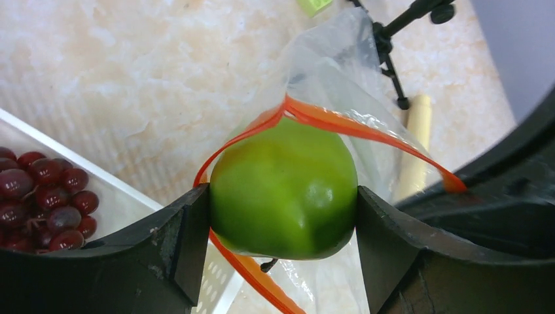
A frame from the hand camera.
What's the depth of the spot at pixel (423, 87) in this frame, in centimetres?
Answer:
46.2 cm, roughly.
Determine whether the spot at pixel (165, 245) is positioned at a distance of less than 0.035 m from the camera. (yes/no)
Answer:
no
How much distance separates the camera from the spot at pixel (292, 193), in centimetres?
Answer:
Depth: 11.5 cm.
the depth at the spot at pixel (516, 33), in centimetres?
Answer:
I'd say 55.1 cm.
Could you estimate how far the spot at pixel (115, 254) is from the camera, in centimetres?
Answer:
It's about 6.2 cm away.
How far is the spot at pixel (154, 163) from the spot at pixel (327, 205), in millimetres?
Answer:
Roughly 227 mm.
